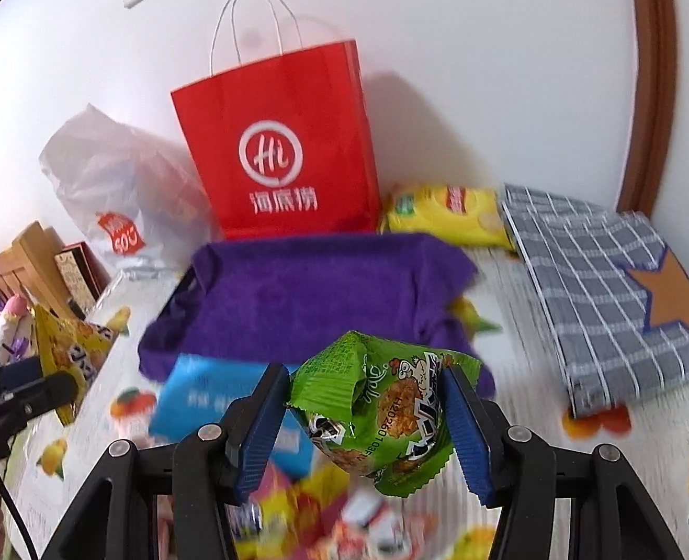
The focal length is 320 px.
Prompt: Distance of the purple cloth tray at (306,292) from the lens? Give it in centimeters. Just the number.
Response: 39.2

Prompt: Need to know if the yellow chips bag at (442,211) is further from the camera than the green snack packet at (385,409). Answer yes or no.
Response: yes

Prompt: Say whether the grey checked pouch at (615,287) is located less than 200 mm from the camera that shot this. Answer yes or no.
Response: no

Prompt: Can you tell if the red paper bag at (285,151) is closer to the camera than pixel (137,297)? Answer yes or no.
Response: yes

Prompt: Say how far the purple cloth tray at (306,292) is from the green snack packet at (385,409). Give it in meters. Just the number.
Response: 0.301

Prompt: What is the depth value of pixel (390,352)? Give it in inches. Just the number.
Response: 4.3

